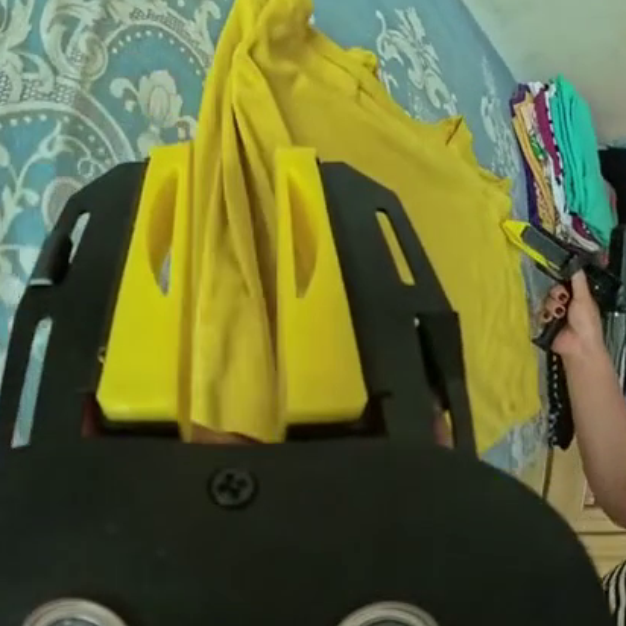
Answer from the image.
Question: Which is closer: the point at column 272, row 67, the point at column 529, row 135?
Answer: point at column 272, row 67

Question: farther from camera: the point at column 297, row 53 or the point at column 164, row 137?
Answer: point at column 297, row 53

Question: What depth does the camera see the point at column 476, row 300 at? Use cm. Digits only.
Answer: 83.7

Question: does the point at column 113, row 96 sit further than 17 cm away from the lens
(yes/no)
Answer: Yes.

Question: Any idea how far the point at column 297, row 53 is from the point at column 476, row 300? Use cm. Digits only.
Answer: 59.5

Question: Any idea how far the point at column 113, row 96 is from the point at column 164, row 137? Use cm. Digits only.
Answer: 6.0

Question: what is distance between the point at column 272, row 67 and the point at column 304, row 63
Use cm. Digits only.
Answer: 6.7

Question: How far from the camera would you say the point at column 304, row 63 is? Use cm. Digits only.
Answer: 44.9

